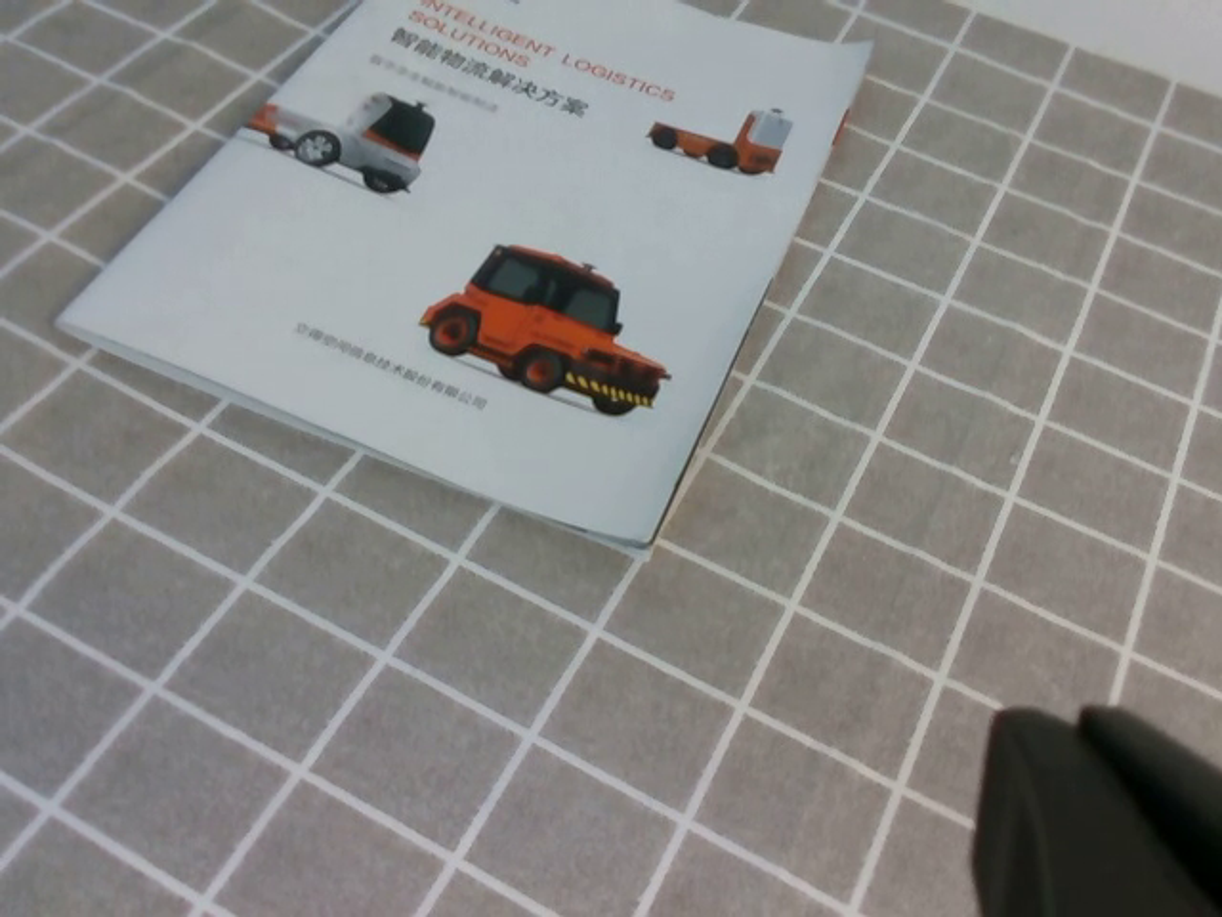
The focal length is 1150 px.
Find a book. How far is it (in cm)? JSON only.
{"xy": [482, 256], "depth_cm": 43.4}
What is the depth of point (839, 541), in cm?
38.0
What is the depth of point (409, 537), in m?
0.363
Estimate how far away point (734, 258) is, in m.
0.447
